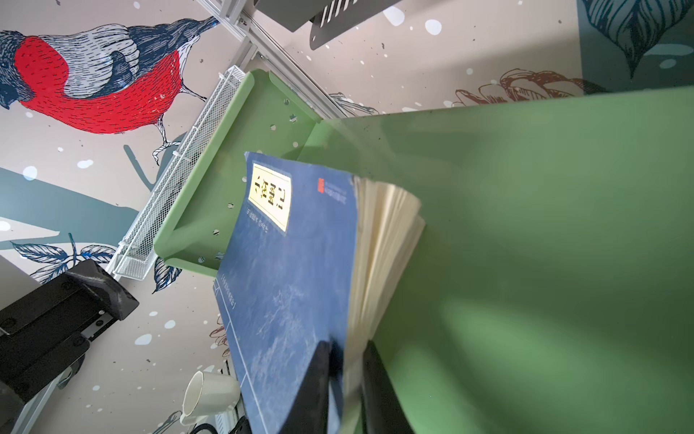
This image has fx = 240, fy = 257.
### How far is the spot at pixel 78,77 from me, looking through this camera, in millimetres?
around 454 millimetres

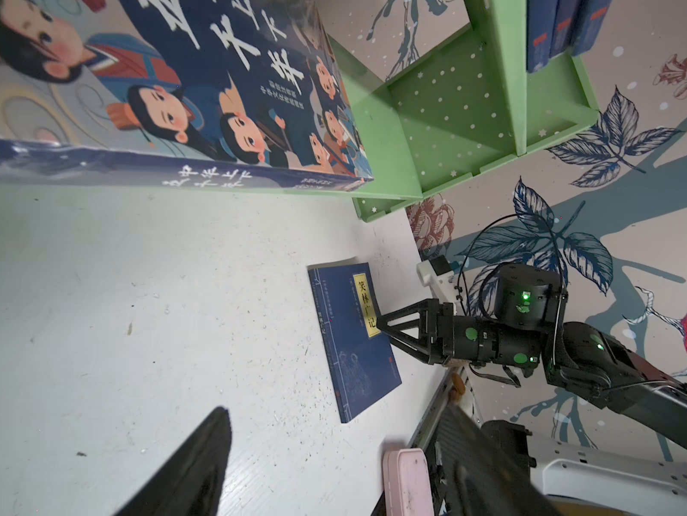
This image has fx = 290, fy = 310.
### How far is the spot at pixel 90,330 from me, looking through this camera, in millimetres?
around 193 millimetres

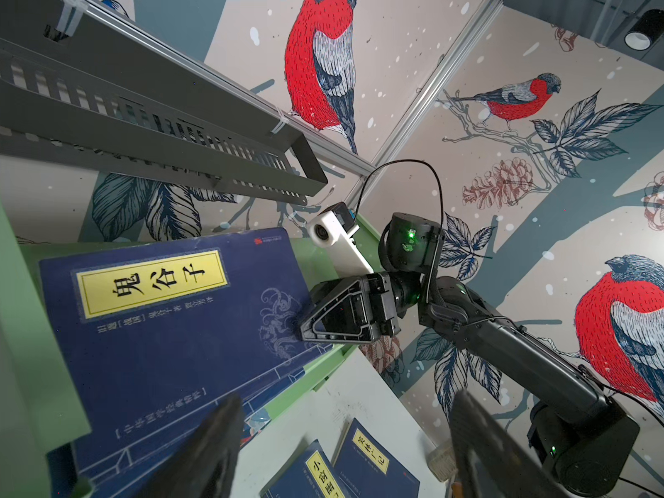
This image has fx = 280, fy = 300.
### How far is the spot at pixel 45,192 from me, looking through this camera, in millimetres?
around 392 millimetres

